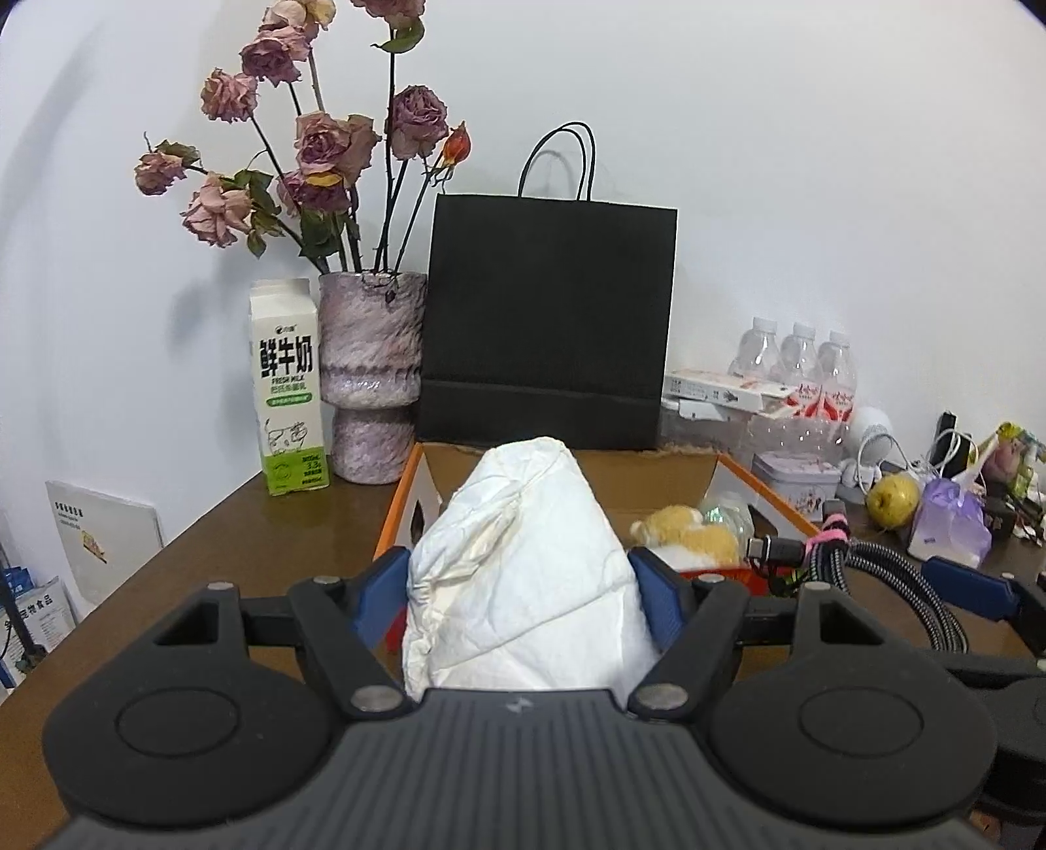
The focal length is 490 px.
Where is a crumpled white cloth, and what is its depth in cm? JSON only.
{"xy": [523, 569], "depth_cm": 13.2}
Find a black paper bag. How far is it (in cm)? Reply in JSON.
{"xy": [546, 327], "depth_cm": 48.6}
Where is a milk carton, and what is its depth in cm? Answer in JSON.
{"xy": [287, 386], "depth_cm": 47.0}
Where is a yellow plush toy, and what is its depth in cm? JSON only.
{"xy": [686, 533], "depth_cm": 35.9}
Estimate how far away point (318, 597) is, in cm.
9.0
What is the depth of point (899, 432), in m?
0.601
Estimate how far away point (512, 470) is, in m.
0.162
